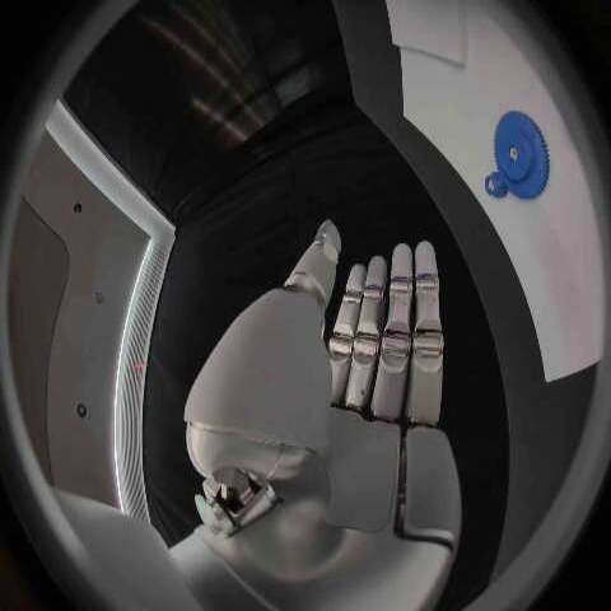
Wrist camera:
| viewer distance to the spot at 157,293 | 1081 millimeters |
